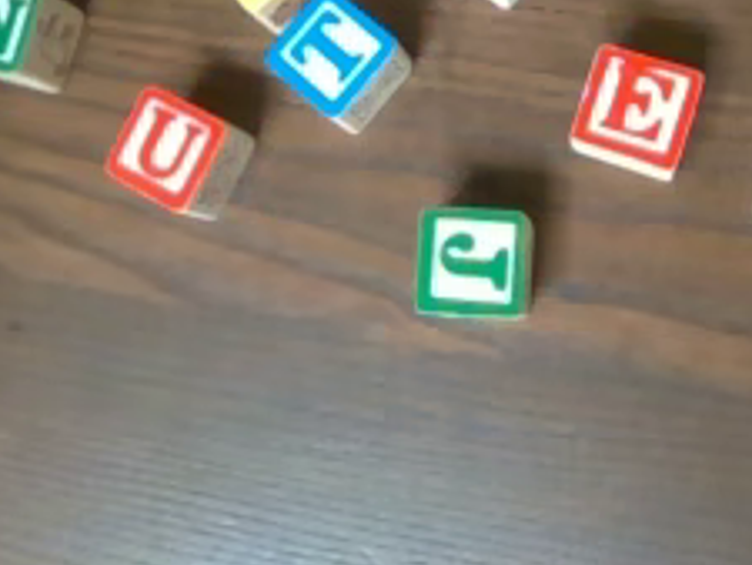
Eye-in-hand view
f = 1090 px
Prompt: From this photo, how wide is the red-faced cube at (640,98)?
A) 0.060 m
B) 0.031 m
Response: B) 0.031 m

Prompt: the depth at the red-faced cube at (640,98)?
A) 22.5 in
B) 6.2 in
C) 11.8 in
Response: C) 11.8 in

